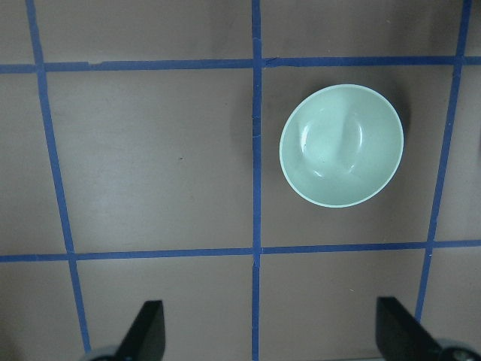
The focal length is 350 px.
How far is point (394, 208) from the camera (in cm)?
46.3
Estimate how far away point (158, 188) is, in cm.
44.1
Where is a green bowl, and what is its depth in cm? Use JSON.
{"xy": [341, 146], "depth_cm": 42.9}
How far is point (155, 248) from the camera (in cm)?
46.6
